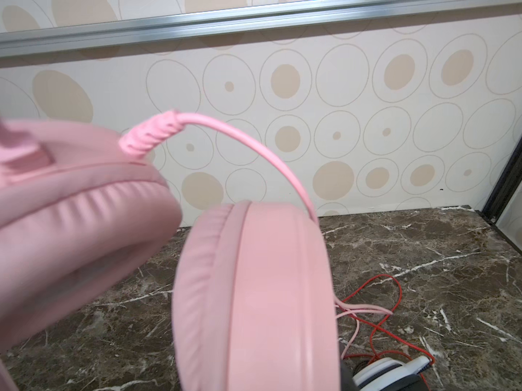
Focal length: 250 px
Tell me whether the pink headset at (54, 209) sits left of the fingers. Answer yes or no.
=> Yes
